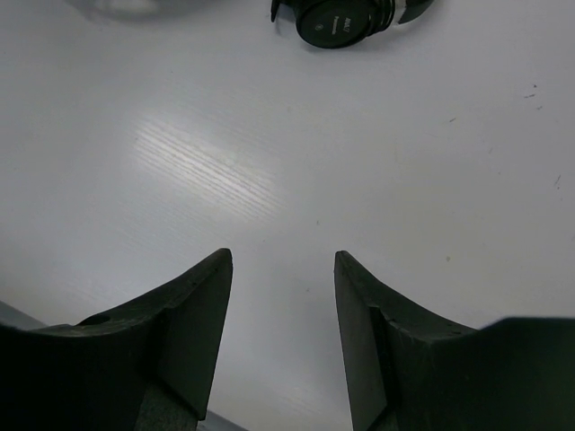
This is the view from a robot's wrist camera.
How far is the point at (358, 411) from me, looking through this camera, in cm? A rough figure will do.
That's 10 centimetres.
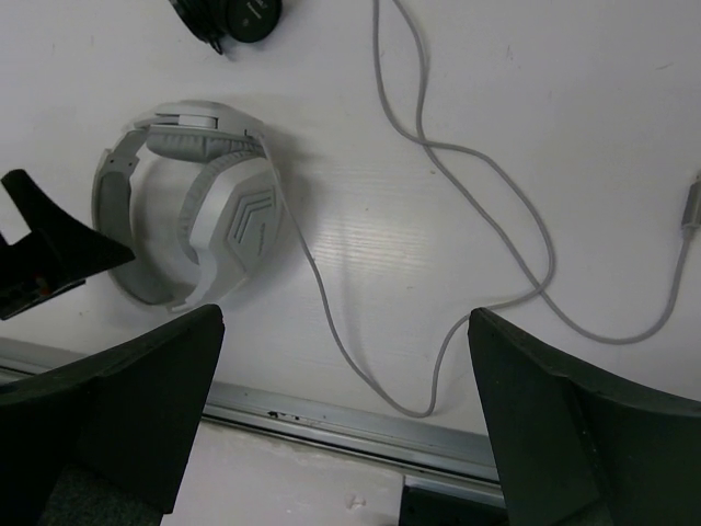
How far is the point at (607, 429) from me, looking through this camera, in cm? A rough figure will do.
That's 7 centimetres.
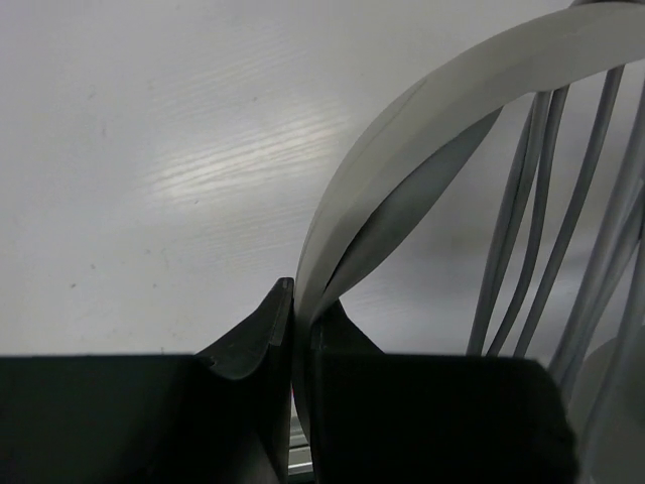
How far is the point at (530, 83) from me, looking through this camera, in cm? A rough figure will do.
That's 8 centimetres.
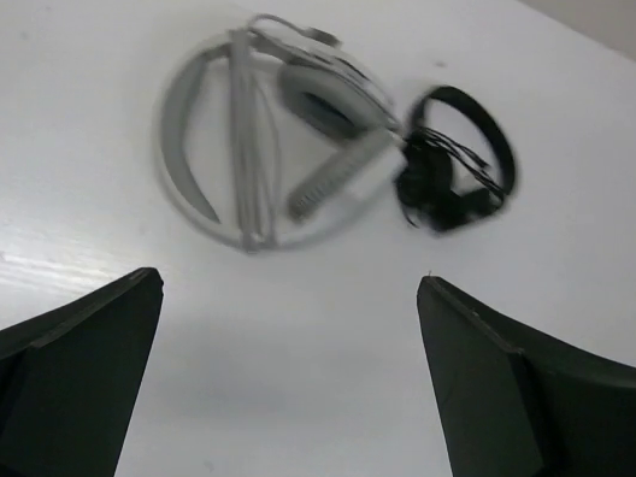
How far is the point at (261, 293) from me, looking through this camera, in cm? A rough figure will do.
That's 44 centimetres.
